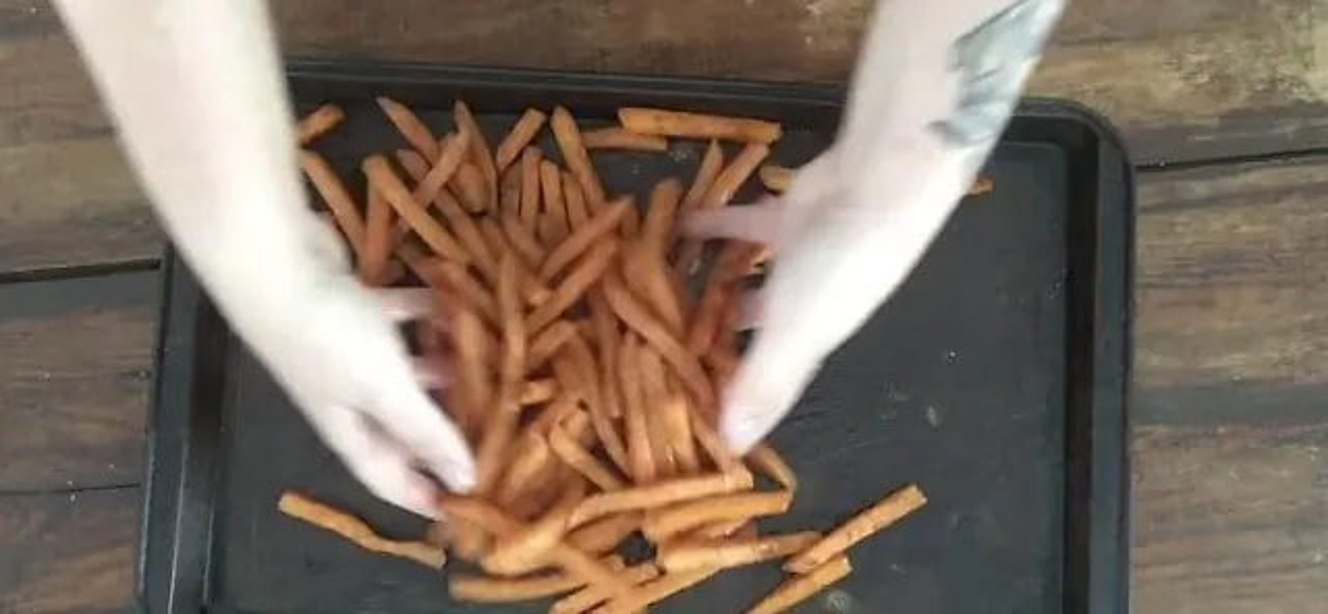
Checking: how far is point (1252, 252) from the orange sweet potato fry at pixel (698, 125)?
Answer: 0.28m
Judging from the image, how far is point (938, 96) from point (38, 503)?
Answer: 0.60m
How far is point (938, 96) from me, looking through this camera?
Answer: 0.84m
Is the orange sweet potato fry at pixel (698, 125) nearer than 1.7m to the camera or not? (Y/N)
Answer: Y
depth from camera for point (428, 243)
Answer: 1.20m
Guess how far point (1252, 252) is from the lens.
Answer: 1.31m
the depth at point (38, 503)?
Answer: 1.28m
